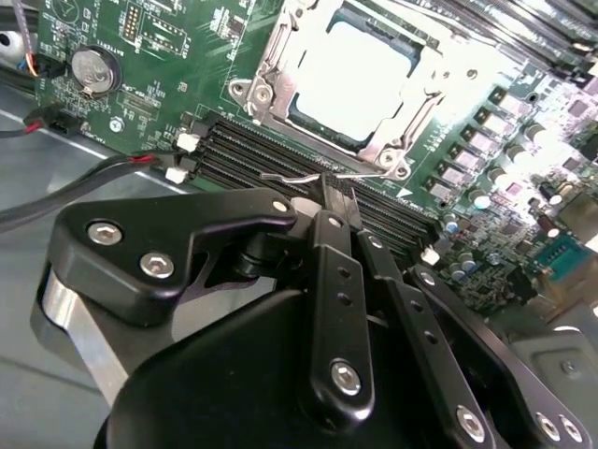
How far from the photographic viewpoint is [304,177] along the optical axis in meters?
0.201

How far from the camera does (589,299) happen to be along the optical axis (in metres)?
0.194

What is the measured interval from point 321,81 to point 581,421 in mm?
185

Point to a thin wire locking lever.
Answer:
(301,179)

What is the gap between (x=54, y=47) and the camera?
0.584 ft

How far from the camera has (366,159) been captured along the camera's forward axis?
0.188 m

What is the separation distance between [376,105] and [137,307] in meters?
0.142

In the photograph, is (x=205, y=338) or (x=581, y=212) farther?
(x=581, y=212)

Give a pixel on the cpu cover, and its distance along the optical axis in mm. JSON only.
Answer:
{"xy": [269, 69], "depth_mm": 169}

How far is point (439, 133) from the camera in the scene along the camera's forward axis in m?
0.184

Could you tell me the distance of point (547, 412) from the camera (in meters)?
0.082

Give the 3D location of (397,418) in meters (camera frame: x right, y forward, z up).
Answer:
(0.019, 0.069, -0.037)

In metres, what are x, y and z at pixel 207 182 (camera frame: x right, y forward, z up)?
(-0.051, 0.209, 0.022)

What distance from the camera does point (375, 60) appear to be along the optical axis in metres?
0.161

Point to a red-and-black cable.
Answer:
[93, 174]

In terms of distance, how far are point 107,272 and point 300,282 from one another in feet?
0.163

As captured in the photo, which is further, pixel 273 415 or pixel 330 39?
pixel 330 39

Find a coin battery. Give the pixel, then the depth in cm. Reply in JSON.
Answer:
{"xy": [90, 68], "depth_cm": 17.6}

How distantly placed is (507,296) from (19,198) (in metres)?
0.273

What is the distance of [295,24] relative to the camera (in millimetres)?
158

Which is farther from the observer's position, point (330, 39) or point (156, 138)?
point (156, 138)
